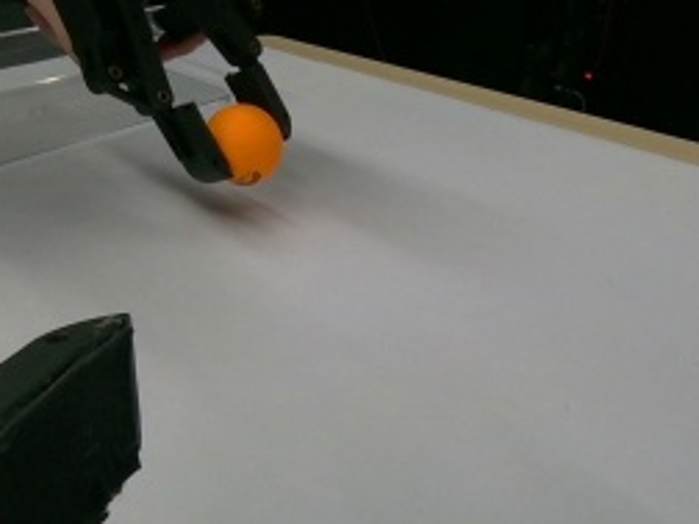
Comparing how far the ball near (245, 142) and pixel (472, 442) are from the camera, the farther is the ball near (245, 142).
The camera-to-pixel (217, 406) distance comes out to 218 millimeters.
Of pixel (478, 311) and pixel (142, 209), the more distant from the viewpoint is pixel (142, 209).
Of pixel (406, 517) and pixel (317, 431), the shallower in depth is pixel (406, 517).
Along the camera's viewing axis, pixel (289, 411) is 216 millimeters out.
